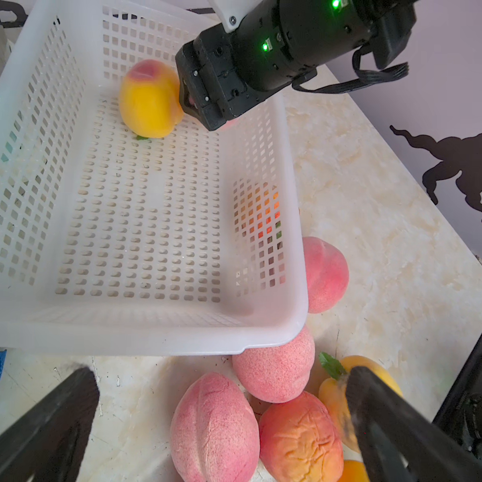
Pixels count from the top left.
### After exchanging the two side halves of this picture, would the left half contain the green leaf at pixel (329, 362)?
yes

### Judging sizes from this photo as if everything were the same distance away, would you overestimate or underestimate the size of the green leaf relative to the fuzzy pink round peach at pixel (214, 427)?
underestimate

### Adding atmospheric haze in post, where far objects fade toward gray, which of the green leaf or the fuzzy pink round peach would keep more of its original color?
the fuzzy pink round peach

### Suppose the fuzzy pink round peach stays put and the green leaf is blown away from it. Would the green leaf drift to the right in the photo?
yes

